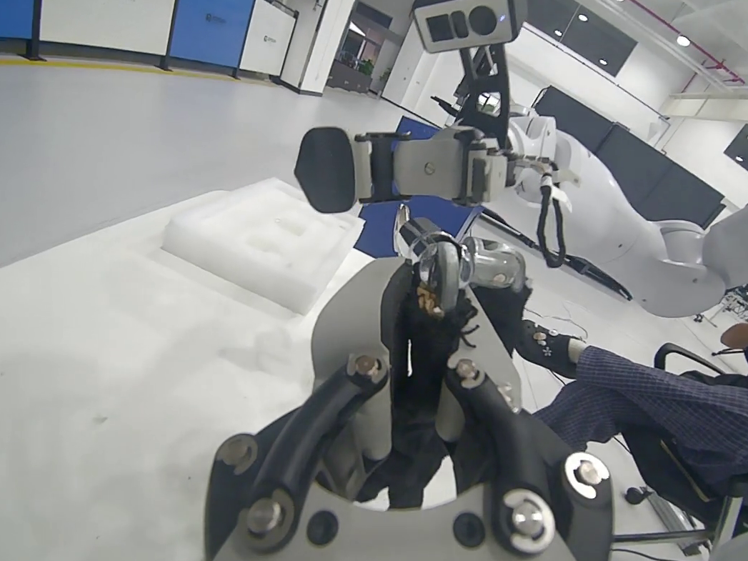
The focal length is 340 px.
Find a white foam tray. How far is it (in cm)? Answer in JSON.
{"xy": [261, 236], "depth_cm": 49.1}
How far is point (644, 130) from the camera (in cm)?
645.6
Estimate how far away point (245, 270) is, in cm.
42.6
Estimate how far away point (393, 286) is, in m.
0.099
